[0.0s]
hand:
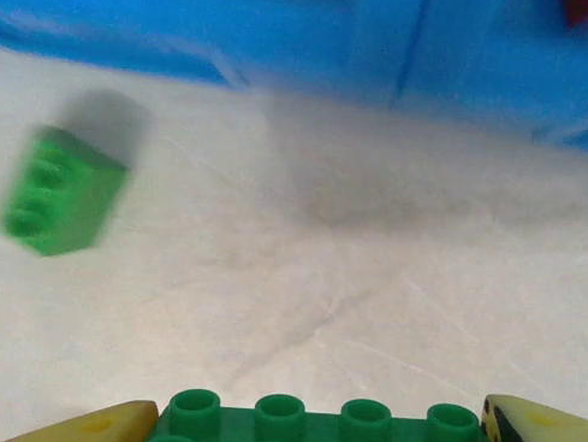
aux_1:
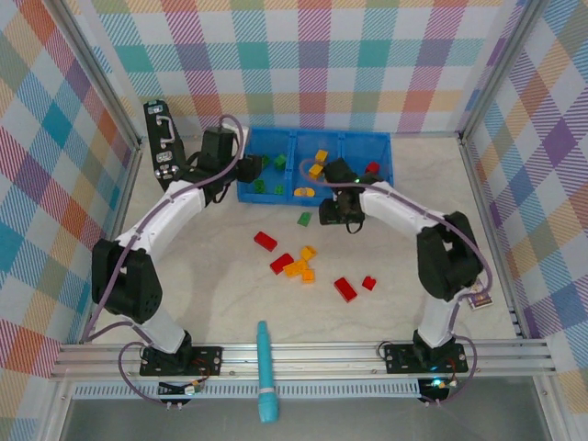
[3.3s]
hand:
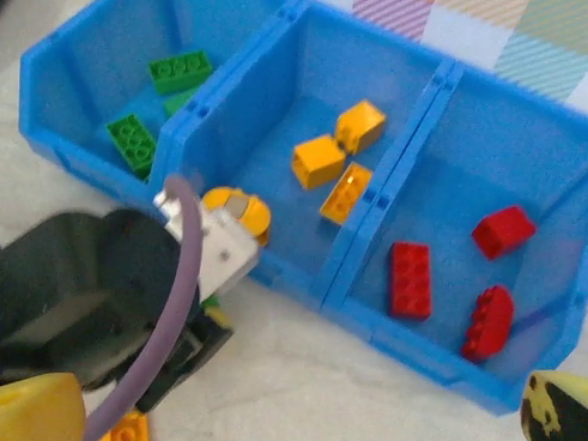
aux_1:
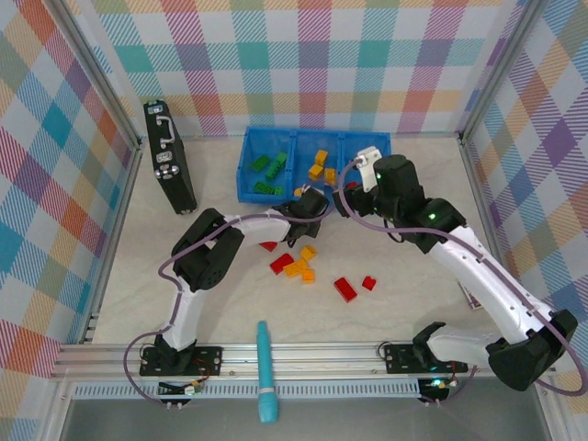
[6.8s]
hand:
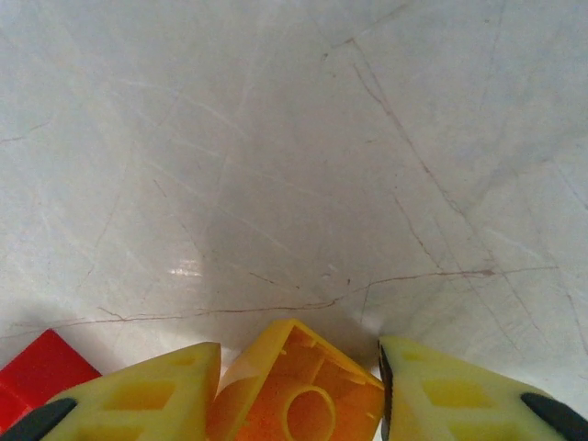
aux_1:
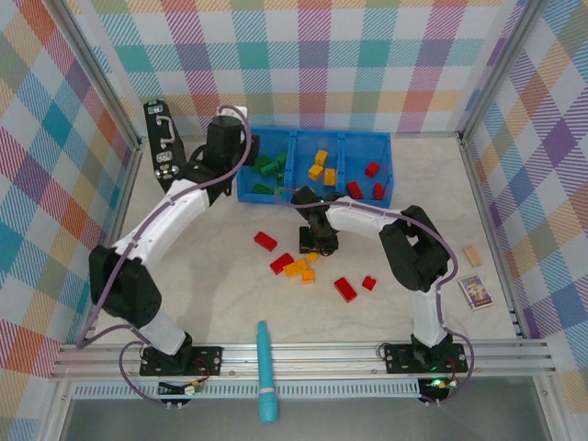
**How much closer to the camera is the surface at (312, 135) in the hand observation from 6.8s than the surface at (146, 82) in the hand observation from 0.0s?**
9.0 cm

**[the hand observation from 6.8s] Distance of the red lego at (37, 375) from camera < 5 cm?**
no

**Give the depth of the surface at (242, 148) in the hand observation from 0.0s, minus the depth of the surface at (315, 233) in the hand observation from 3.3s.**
-27.4 cm

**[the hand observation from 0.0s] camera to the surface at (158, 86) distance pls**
16.4 cm

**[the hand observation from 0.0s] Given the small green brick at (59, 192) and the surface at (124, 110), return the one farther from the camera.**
the surface at (124, 110)

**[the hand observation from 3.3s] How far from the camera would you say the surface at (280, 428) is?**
35.6 cm

